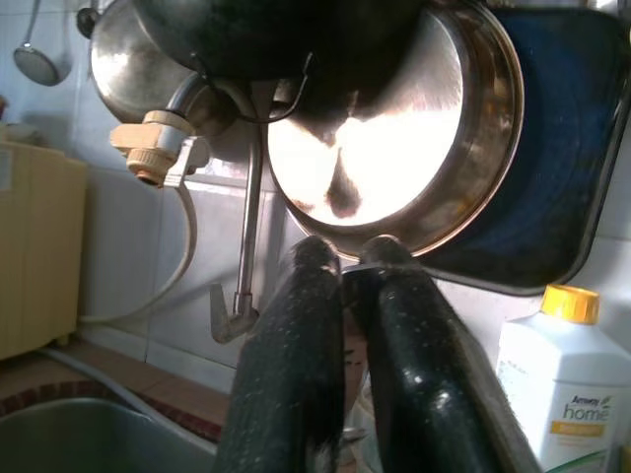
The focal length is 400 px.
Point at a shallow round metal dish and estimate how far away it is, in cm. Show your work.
Pixel: (397, 143)
Edge pixels: (291, 211), (520, 74)
Span in pixels = √((520 − 291)² + (211 − 74)²) = 267 px
Physical span ≈ 24.4 cm
Depth = focal length × physical span / span in pixels = 400 × 24.4 / 267 = 36.6 cm
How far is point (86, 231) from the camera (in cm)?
59.8
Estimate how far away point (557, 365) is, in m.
0.30
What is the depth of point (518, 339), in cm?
33.7
